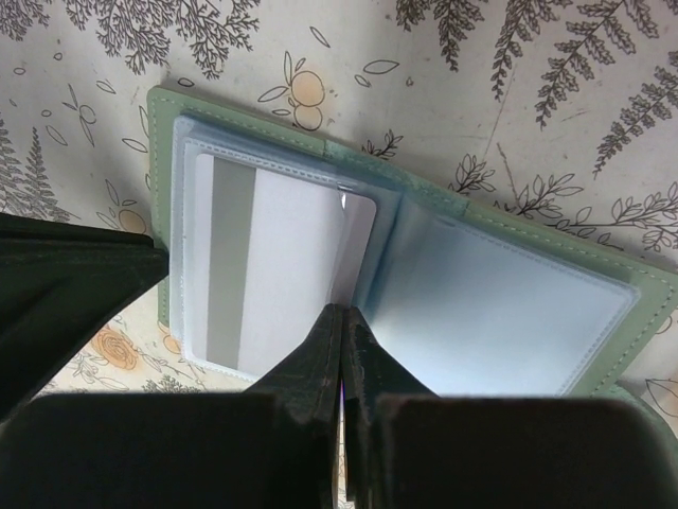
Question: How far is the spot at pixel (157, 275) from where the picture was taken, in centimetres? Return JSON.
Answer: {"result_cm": 17.0}

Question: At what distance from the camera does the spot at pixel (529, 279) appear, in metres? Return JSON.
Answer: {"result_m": 0.124}

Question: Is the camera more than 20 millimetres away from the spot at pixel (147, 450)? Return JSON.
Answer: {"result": true}

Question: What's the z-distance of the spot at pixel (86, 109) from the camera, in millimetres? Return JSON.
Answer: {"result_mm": 160}

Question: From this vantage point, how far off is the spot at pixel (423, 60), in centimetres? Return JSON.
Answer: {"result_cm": 11.4}

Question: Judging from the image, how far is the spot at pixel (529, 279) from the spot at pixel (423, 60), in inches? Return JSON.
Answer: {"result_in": 2.5}

